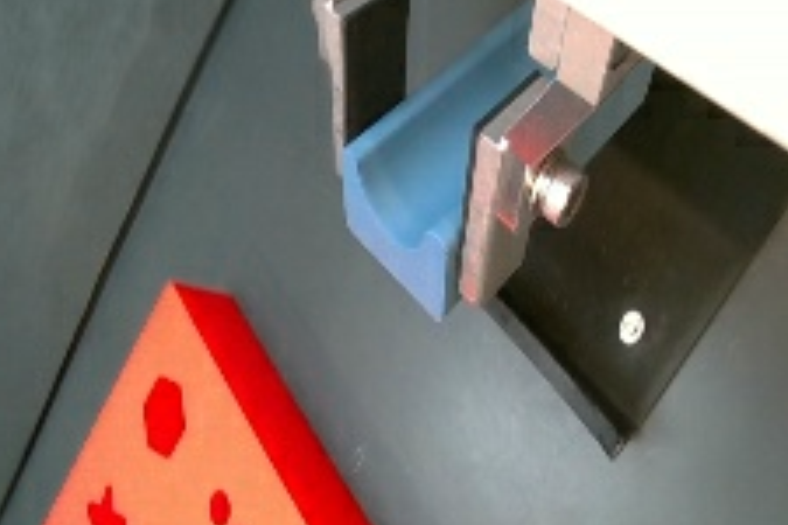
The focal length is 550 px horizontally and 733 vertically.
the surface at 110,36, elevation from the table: 4.6cm
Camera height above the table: 27.1cm
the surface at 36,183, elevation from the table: 5.1cm
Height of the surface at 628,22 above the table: 19.4cm
